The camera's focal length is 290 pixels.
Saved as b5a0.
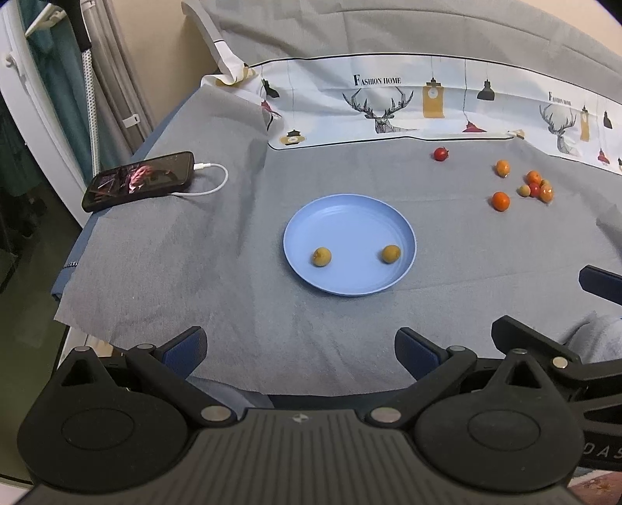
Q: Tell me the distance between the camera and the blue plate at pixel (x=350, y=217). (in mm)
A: 470
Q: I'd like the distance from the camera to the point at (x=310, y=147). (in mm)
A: 633
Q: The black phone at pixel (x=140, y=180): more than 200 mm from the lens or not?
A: Yes
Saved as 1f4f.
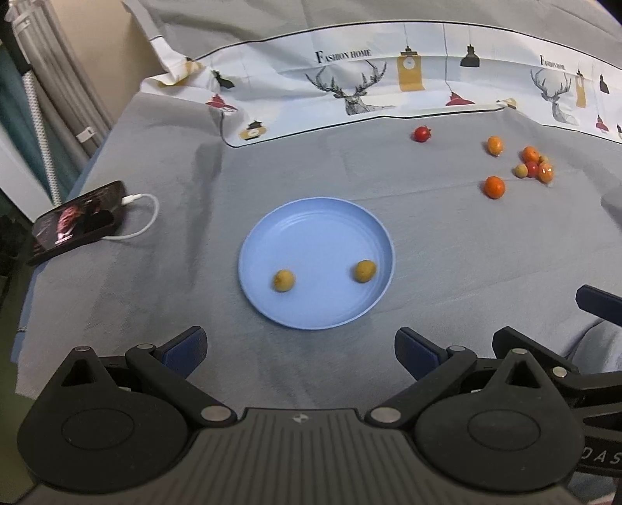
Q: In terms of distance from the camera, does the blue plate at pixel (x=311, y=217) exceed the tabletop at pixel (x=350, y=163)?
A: No
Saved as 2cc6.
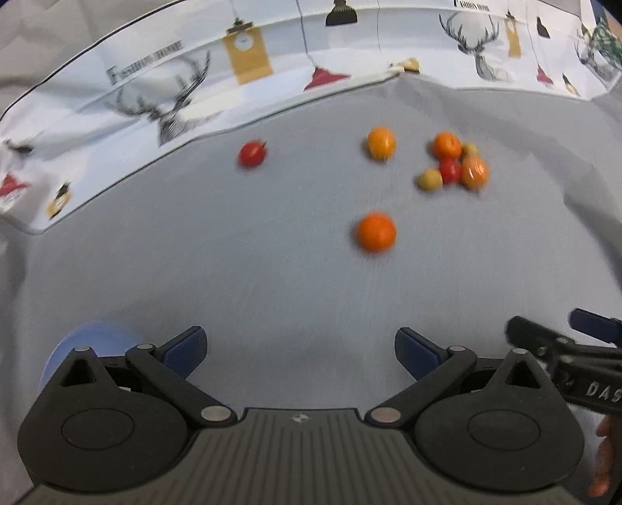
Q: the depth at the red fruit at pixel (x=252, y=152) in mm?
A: 315
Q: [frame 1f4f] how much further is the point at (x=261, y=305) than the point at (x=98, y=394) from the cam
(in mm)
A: 282
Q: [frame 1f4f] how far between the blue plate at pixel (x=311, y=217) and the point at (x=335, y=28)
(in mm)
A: 442
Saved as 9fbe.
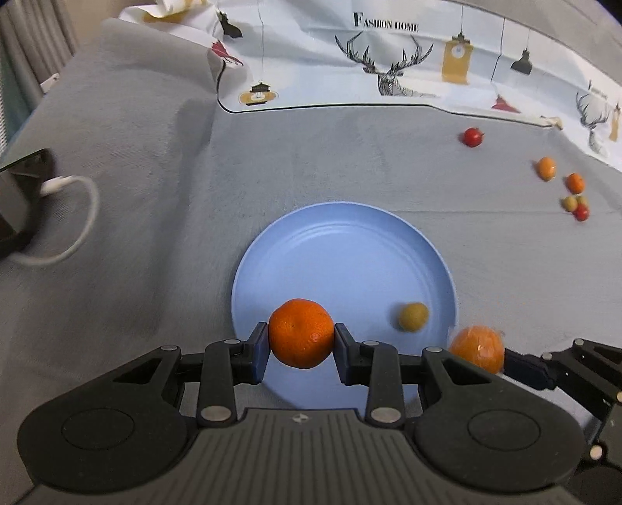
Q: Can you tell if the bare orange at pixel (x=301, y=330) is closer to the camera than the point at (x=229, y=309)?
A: Yes
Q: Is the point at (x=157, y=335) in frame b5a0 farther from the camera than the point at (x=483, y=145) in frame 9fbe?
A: No
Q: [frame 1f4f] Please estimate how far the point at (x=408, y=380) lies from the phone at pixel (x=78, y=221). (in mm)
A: 418
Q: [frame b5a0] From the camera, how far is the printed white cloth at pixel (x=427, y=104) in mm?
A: 645
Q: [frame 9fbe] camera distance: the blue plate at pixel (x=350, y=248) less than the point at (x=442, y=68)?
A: Yes
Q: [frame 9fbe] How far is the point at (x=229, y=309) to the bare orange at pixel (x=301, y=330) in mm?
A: 132
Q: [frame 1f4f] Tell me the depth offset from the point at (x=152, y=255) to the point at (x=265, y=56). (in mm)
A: 209
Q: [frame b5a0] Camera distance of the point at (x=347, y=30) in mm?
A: 530
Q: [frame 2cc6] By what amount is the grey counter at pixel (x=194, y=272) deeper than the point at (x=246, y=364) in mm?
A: 43
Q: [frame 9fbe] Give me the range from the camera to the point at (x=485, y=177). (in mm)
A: 338
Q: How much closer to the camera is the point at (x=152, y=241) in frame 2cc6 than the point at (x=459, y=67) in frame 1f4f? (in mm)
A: 210
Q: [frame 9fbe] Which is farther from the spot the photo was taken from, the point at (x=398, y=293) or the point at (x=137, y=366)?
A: point at (x=398, y=293)
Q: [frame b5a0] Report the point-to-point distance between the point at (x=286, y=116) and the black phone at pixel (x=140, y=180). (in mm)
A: 475
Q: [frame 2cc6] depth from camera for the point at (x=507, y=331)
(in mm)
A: 220
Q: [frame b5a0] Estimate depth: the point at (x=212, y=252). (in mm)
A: 356
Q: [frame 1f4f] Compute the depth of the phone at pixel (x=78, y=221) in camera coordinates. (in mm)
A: 258
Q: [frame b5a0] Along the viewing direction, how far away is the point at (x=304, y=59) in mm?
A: 582
